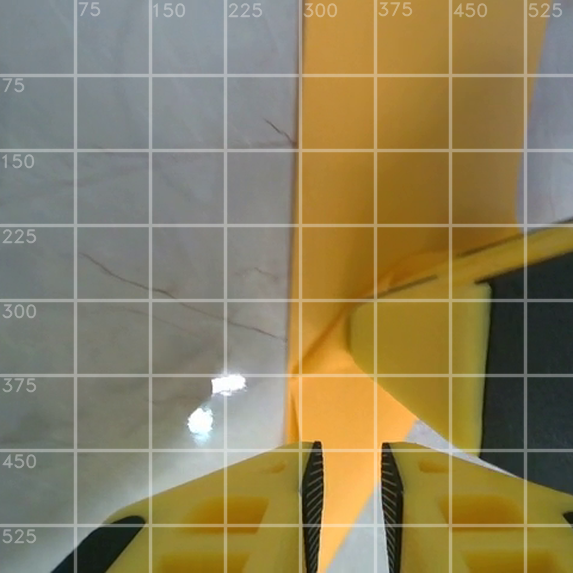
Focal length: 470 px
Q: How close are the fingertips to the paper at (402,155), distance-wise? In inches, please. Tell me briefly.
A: The distance separating the paper at (402,155) from the fingertips is 3 in.
